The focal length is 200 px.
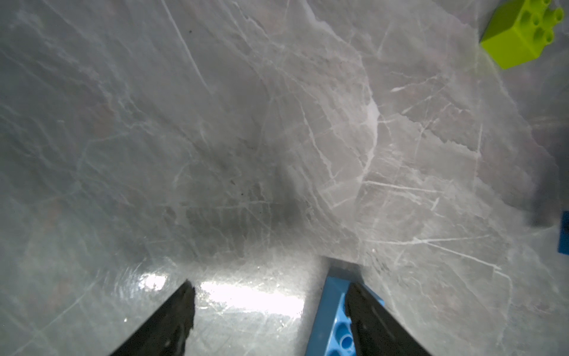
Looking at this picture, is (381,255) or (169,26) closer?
(169,26)

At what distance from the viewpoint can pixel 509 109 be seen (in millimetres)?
162

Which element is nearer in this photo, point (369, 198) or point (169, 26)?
point (169, 26)

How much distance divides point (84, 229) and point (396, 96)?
7.96 inches

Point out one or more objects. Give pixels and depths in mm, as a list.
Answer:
- long light-blue brick [332, 310]: 121 mm

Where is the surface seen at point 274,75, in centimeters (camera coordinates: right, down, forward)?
(0.0, -5.8, 12.0)

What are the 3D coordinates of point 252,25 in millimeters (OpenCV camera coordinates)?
(-13, -83, 115)

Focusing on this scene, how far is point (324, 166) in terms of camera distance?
130 millimetres

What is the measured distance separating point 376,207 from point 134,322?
0.162 metres

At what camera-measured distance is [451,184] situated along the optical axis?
0.153 m

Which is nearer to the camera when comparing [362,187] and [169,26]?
[169,26]

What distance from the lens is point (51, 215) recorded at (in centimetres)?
9.9

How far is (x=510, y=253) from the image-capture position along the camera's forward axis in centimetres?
17.2

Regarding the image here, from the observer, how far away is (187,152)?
0.111 meters

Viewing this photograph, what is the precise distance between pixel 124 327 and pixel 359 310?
123 millimetres

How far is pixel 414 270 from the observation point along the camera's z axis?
0.150 meters

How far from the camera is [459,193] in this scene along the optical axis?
0.156 meters

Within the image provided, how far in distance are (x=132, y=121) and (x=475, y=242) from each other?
0.258 m
